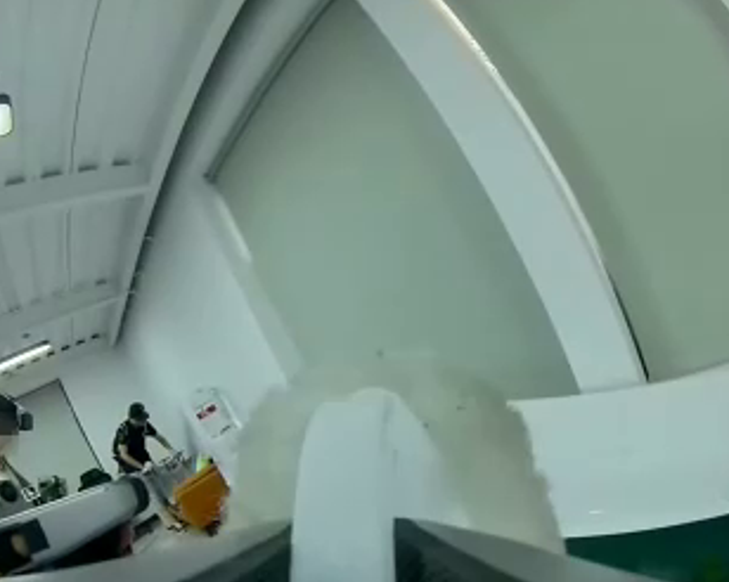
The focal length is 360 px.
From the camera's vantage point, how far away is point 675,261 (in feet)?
3.029

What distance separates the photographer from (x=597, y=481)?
3.181ft

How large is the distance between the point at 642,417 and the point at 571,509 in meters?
0.416

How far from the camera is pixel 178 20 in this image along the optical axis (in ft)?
4.646

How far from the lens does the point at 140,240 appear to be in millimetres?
2645

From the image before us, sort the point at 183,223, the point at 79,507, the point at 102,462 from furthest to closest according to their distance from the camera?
1. the point at 102,462
2. the point at 183,223
3. the point at 79,507

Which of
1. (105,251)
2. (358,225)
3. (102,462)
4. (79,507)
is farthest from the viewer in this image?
(102,462)

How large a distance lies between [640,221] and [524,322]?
54.7 centimetres

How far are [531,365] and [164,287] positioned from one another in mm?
2839

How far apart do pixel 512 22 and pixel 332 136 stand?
2.915 ft

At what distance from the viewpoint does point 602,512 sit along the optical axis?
0.939 m

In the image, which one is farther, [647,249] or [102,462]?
[102,462]

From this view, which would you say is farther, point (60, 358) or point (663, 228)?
point (60, 358)

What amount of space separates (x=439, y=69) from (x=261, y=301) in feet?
5.194

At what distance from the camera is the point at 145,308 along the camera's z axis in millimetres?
3268

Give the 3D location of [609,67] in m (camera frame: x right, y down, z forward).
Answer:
(0.749, -0.710, 0.902)

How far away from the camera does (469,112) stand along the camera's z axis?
1.110 meters

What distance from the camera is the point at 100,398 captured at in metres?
3.724

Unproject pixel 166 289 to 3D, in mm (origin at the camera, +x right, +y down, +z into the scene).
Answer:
(-1679, -35, 2818)

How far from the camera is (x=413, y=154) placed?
141.1 centimetres

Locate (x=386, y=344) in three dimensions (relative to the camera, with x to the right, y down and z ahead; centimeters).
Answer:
(11.0, 26.0, 172.3)

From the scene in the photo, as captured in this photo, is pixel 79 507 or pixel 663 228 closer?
pixel 79 507

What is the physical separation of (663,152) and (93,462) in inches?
223.27
